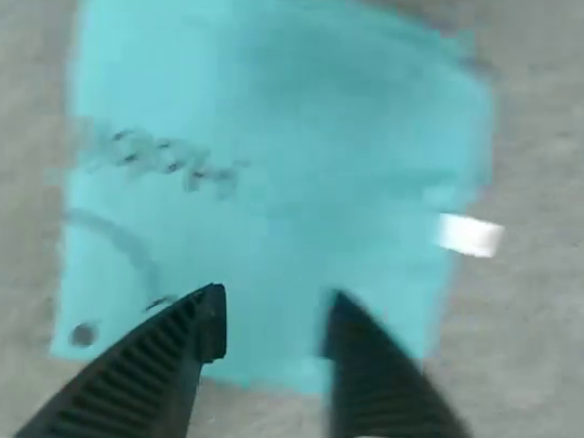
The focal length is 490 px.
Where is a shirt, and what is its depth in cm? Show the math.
Pixel: (271, 167)
Edges: (72, 164), (478, 190)
Apparent span = √((478 − 72)² + (190 − 164)²) = 407 px
True span ≈ 17.4 cm
Distance = focal length × true span ÷ apparent span = 490 × 17.4 ÷ 407 = 20.9 cm
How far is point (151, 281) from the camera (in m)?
0.214
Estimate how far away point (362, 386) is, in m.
0.094
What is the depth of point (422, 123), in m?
0.207
